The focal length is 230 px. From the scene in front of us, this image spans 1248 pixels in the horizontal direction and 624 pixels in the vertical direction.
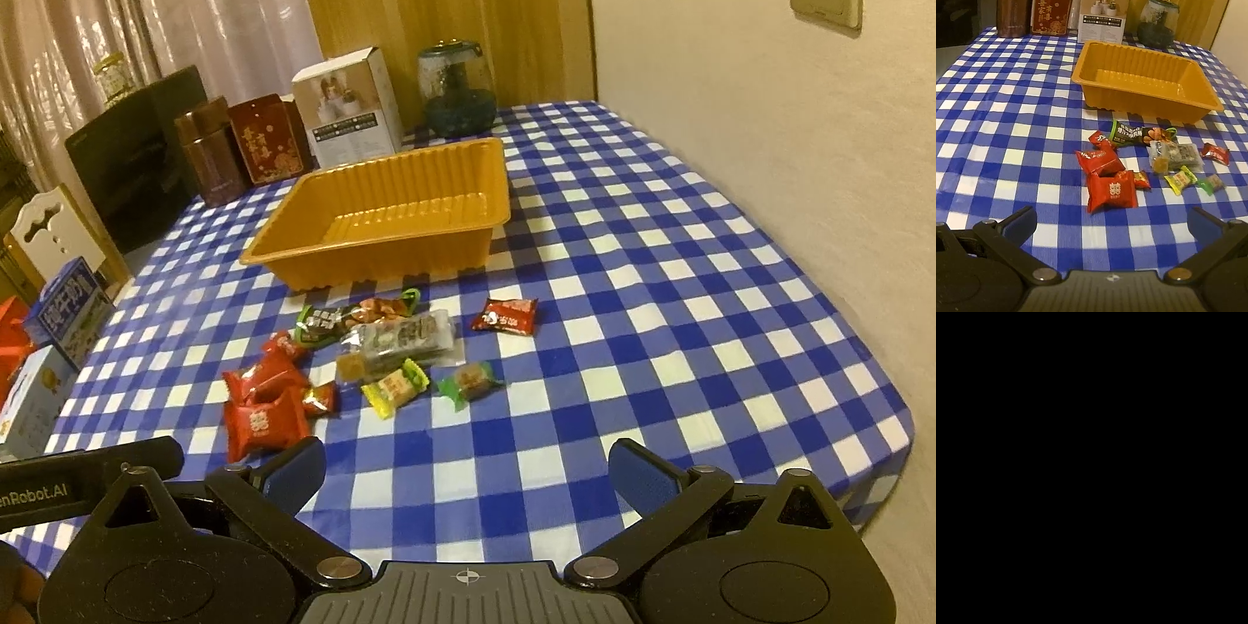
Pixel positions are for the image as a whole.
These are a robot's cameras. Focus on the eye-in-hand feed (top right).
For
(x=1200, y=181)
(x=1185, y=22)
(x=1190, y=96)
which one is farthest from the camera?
(x=1185, y=22)

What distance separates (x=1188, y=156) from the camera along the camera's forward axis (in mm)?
325

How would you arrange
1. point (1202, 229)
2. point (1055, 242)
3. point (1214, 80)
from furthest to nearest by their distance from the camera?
point (1214, 80)
point (1055, 242)
point (1202, 229)

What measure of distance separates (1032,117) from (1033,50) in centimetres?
28.7

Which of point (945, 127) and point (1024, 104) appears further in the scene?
point (1024, 104)

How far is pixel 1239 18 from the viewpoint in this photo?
0.586m

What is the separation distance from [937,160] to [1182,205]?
35.5cm

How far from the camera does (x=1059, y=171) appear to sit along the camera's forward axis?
309 mm

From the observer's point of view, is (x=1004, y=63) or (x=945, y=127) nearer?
(x=945, y=127)

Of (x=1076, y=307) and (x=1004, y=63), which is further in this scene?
(x=1004, y=63)

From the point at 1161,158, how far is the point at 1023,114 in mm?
235

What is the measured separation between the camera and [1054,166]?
0.313 m

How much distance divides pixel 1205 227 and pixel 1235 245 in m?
0.038

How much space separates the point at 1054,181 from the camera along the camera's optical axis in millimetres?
296

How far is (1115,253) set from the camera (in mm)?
237

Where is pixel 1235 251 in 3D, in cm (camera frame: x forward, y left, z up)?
(6.7, -5.1, -3.6)

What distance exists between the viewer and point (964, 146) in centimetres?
31.0

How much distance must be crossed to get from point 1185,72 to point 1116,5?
273 mm

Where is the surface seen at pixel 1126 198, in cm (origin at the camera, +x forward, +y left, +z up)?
(27.5, -4.1, -5.2)

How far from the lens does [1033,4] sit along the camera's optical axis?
56.0 cm

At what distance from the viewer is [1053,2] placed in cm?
55.5

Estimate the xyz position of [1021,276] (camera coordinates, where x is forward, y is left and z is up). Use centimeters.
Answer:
(6.1, 2.2, -3.6)

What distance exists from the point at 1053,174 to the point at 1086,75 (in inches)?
8.99
